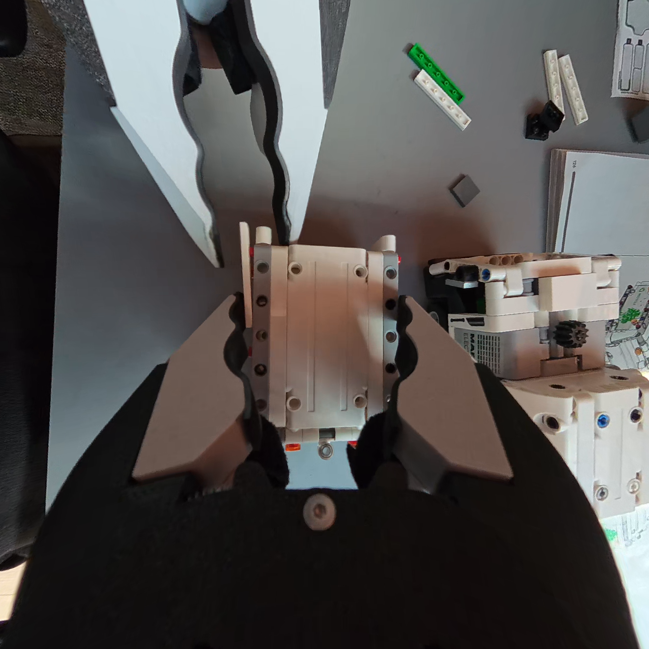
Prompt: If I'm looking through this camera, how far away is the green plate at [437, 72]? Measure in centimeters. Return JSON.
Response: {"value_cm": 18.6}

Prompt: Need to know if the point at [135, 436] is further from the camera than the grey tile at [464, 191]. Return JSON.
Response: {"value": false}

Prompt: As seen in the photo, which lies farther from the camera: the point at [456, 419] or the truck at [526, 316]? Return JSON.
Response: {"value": "truck at [526, 316]"}

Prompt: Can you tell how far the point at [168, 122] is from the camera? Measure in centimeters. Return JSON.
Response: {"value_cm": 9.4}

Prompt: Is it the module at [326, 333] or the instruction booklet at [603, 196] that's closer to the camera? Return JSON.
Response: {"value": "module"}

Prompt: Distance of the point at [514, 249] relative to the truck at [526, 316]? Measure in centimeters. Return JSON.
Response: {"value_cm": 10.5}

